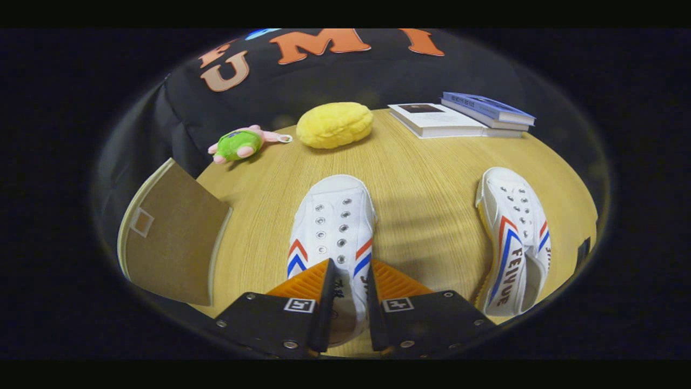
* **the spot at (455, 263) camera range:** 14 centimeters
* **the spot at (415, 144) camera range:** 32 centimeters
* **the spot at (227, 151) camera range:** 39 centimeters
* **the spot at (409, 202) camera range:** 21 centimeters
* **the spot at (267, 270) camera range:** 18 centimeters
* **the spot at (309, 216) camera range:** 17 centimeters
